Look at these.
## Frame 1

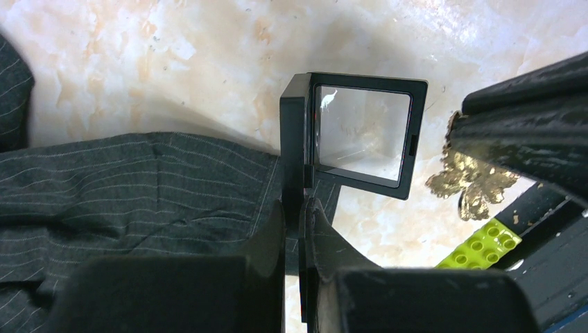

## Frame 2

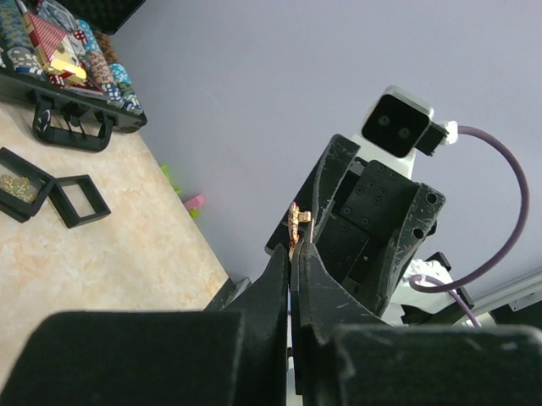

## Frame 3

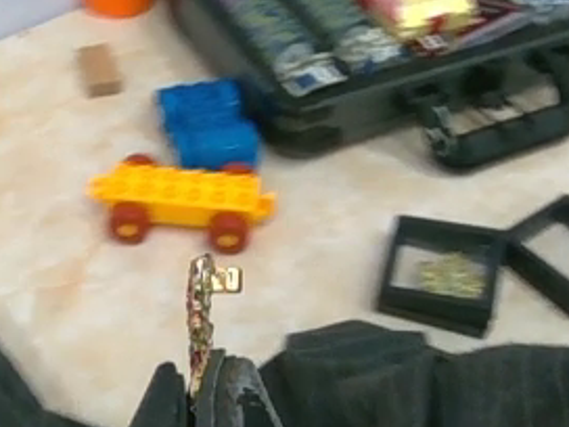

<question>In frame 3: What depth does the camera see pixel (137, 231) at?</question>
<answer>Close to 57.4cm.</answer>
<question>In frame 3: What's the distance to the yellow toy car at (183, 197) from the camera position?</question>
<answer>About 57.5cm.</answer>
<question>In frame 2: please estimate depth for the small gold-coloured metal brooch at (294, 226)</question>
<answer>Estimated at 14.9cm.</answer>
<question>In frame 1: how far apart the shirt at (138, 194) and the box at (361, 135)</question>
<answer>Roughly 17.9cm.</answer>
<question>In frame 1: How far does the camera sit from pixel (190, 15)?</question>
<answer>Approximately 19.5cm.</answer>
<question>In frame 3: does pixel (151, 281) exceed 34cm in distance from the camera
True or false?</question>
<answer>true</answer>
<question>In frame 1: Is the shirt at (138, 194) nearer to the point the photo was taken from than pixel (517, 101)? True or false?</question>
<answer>false</answer>
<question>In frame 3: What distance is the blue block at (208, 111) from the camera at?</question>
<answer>Somewhere near 63.5cm.</answer>
